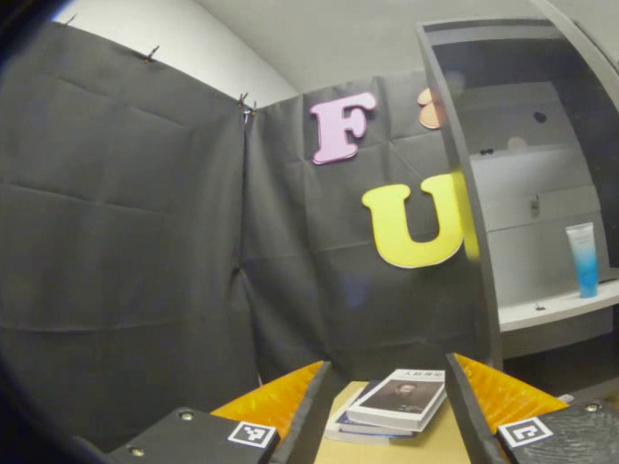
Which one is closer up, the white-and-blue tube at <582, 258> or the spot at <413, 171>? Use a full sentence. From the camera's viewpoint, the closer of the white-and-blue tube at <582, 258> and the spot at <413, 171> is the white-and-blue tube at <582, 258>.
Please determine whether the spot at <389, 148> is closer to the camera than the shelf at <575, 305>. nope
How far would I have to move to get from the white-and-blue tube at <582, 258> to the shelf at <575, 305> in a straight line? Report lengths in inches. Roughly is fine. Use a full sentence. Going straight from the white-and-blue tube at <582, 258> to the shelf at <575, 305> covers 4in.
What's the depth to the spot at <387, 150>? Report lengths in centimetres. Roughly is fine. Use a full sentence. The spot at <387, 150> sits 98cm from the camera.
